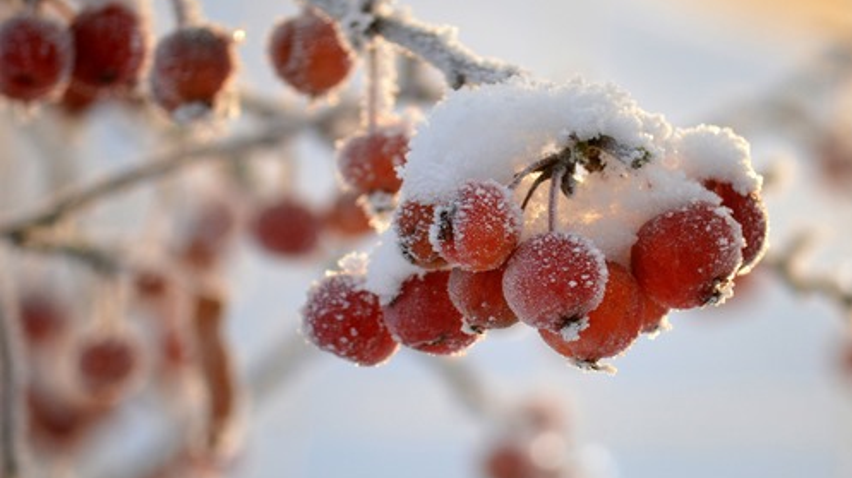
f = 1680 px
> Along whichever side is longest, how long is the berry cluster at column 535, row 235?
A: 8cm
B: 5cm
B
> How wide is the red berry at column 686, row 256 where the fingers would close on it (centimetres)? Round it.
1cm
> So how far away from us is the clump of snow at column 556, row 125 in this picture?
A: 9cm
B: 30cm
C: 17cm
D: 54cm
C
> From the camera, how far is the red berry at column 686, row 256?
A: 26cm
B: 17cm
B
